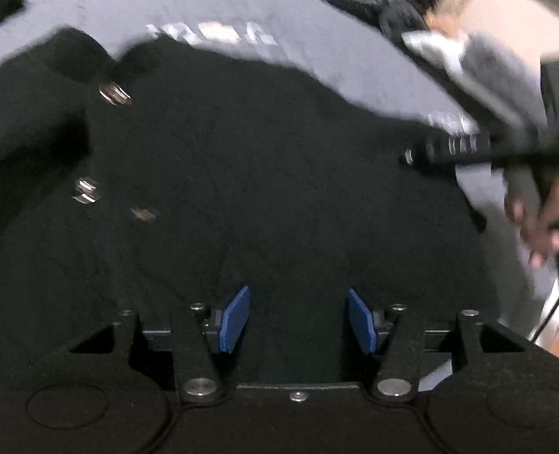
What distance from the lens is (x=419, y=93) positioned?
1.595ft

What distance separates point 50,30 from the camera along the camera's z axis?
300 mm

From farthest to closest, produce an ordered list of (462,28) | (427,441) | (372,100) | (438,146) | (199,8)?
(462,28) → (199,8) → (372,100) → (438,146) → (427,441)

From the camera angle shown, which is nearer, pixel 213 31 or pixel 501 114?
pixel 213 31

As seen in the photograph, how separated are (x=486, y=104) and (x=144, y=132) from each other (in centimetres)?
60.8

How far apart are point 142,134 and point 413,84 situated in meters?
0.501

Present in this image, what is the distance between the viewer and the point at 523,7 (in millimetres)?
975

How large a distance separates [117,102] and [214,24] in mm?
331

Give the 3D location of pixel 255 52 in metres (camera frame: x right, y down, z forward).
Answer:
(-0.035, -0.229, 0.392)

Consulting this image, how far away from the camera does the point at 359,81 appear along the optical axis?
43.3 centimetres

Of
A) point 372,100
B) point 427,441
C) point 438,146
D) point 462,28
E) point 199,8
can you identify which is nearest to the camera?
point 427,441

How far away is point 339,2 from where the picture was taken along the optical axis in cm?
76.2

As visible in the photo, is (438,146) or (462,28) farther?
(462,28)

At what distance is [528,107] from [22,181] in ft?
2.104

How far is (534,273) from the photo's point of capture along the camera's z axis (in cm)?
30.0

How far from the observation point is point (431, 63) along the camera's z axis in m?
0.591

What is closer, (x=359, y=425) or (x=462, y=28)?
(x=359, y=425)

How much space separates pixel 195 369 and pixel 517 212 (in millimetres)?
257

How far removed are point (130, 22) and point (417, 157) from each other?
420 millimetres

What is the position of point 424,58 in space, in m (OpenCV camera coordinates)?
(0.313, -0.368, 0.600)

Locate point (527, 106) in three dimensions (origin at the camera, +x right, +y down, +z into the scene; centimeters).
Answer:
(41.4, -19.9, 40.8)

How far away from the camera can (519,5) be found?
0.989 m

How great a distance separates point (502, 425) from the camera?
4.2 centimetres
